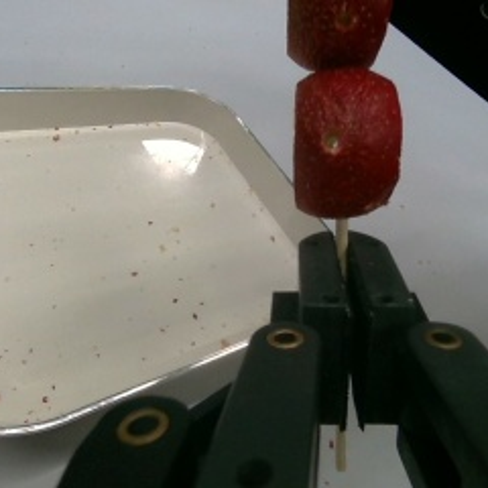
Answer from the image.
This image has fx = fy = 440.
Euclidean distance the shallow foil tray @ column 90, row 226 to the fruit @ column 348, row 104: 13 centimetres
the fruit @ column 348, row 104 tip-to-tip length: 3 centimetres
the fruit @ column 348, row 104 span across: 2 centimetres
greater camera distance (the shallow foil tray, the fruit @ column 348, row 104): The shallow foil tray
